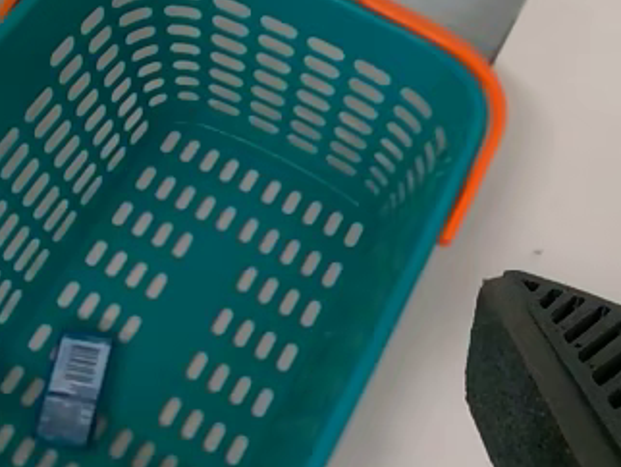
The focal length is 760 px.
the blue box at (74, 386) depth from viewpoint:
501 mm
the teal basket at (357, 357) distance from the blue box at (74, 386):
239 mm
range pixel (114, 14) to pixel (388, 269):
241 mm
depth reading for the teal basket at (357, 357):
353 mm
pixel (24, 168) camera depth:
460 mm
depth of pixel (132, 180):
583 mm
